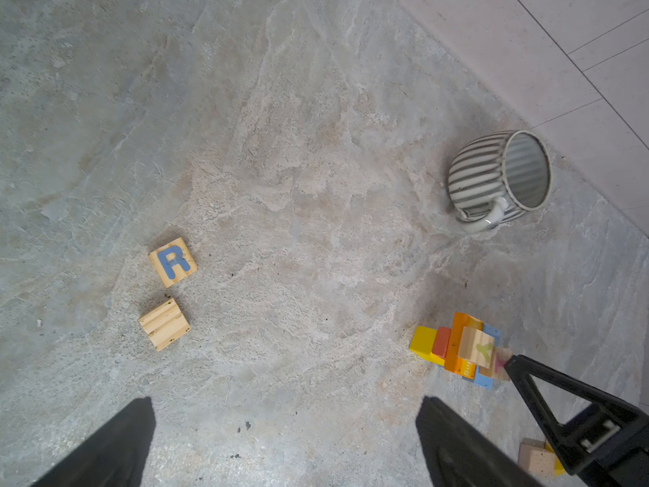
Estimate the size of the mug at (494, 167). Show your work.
Actual size: about 9.7 cm
Opposite edges: (481, 136), (516, 218)
Size in pixels = sqrt((516 - 481)^2 + (218 - 136)^2) = 89 px
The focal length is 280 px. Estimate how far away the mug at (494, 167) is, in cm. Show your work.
Depth = focal length * actual size / size in pixels = 280 * 9.7 / 89 = 30.5 cm
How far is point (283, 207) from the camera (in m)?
0.291
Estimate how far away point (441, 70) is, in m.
0.387
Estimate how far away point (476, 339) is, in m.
0.280
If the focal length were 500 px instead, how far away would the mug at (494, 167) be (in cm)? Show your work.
Depth = focal length * actual size / size in pixels = 500 * 9.7 / 89 = 54.5 cm
